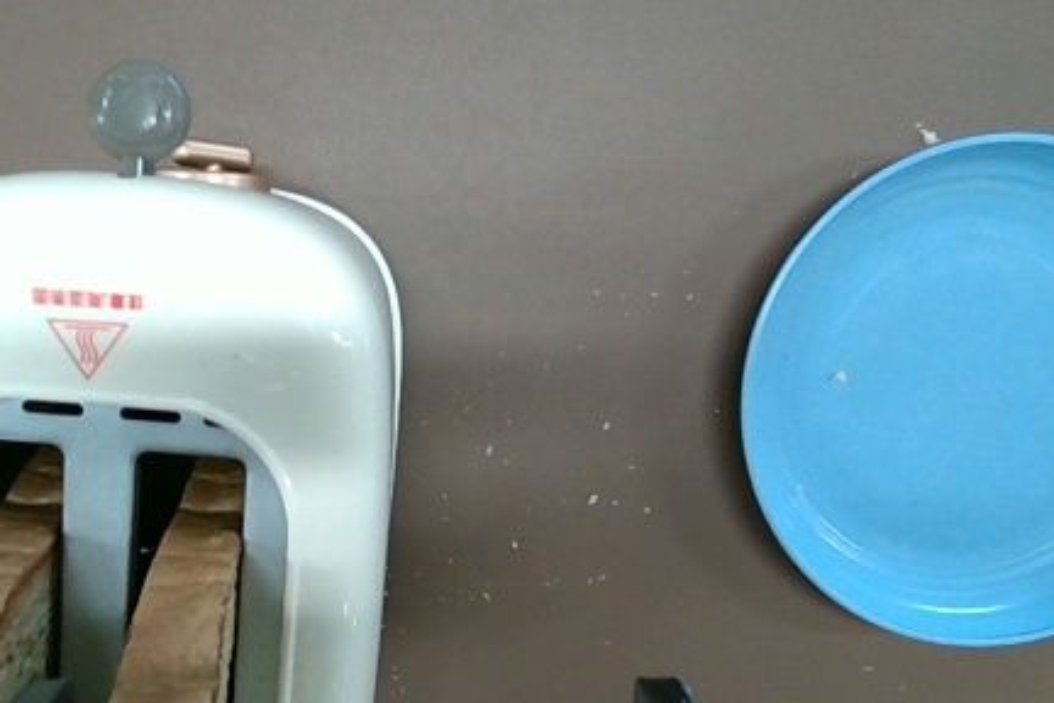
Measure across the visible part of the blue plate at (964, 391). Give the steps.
Actual size ≈ 19.6 cm
Opposite edges: (966, 140), (966, 643)
Size in pixels = 643 - 140 = 503 px
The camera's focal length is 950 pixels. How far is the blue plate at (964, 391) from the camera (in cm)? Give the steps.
Distance = focal length × actual size / size in pixels = 950 × 19.6 / 503 = 37.0 cm
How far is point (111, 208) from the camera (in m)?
0.206
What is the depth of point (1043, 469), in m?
0.379
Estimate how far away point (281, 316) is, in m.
0.209
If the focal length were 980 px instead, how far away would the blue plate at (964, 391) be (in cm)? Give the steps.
Distance = focal length × actual size / size in pixels = 980 × 19.6 / 503 = 38.2 cm
